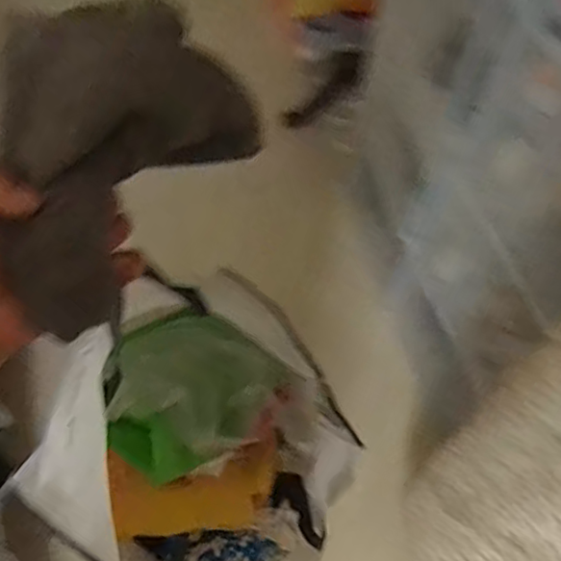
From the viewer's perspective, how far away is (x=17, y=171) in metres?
0.317

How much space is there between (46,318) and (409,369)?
1103mm

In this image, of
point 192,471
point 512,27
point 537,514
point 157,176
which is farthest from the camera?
point 157,176

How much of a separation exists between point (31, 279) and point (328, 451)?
532 millimetres

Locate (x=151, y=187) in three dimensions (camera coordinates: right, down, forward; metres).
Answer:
(-0.228, -0.162, 1.107)

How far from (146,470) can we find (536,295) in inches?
23.26

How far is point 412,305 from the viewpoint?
1.327 meters

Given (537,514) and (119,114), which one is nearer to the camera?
(119,114)

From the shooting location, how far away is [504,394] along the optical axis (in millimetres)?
770

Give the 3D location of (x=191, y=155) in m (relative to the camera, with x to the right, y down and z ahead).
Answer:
(-0.051, -0.070, 0.362)

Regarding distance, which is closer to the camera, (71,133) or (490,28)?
(71,133)

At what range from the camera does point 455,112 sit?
1.024m

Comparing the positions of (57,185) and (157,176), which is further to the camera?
(157,176)

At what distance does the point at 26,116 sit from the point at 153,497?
50.3 cm

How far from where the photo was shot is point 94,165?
0.322 meters

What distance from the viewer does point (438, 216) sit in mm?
1222

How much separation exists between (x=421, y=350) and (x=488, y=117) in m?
0.522

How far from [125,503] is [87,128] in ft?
1.635

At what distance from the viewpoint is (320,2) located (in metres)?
1.907

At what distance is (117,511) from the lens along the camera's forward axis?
67.7 centimetres

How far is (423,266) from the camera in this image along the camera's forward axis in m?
1.289

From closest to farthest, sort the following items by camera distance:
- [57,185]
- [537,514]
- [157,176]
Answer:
[57,185], [537,514], [157,176]

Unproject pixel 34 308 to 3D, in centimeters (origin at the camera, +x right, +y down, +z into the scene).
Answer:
(-13.7, 1.5, 33.7)
